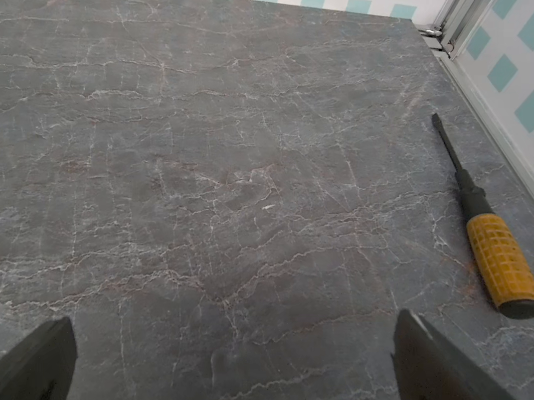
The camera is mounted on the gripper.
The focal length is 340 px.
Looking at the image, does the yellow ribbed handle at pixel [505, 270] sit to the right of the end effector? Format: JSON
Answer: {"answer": true}
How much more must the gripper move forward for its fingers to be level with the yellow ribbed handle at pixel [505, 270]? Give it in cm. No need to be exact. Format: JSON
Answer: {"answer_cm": 8}
